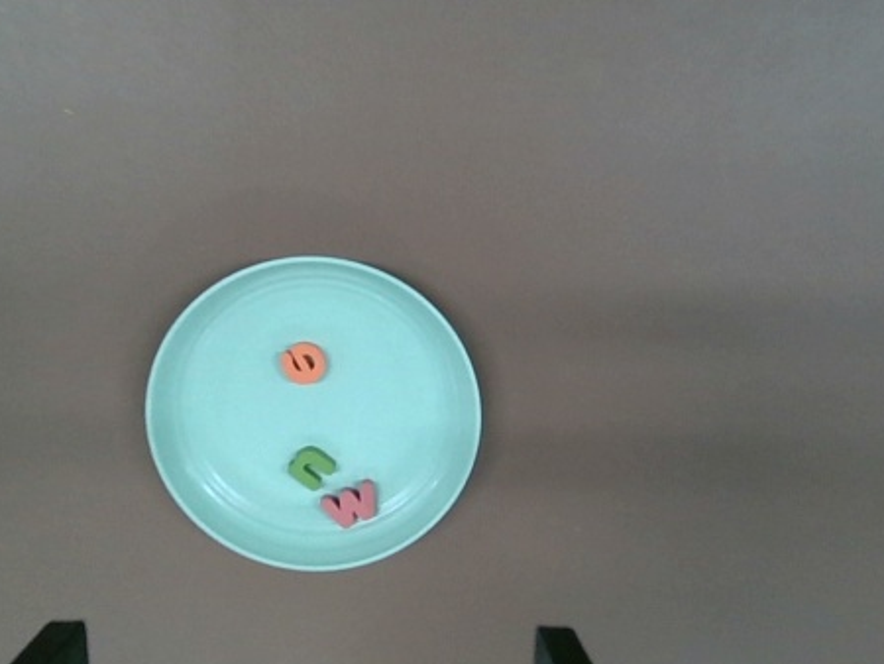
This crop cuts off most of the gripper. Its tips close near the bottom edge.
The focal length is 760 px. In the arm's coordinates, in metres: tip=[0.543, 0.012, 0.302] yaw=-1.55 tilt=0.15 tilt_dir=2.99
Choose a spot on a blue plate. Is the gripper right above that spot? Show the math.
Blue plate: at (391, 411)
Where the gripper would land: (358, 334)
Gap right in the image ≈ 0.020 m
Gap up in the image ≈ -0.049 m
Image right, in the arm's axes = (cos(yaw), sin(yaw)) = (cos(-1.55), sin(-1.55)) = (0.021, -1.000)
Image up, in the arm's axes = (-sin(yaw), cos(yaw)) = (1.000, 0.021)
Move = gap right × image right + gap up × image up = 0.020 × (0.021, -1.000) + (-0.049) × (1.000, 0.021) = (-0.049, -0.021) m
New position = tip + move = (0.543, 0.012) + (-0.049, -0.021) = (0.494, -0.009) m
Distance to move = √((-0.049)² + (-0.021)²) = 0.053 m
Lined up (within 0.02 m)? 0.053 ≥ 0.02, so no
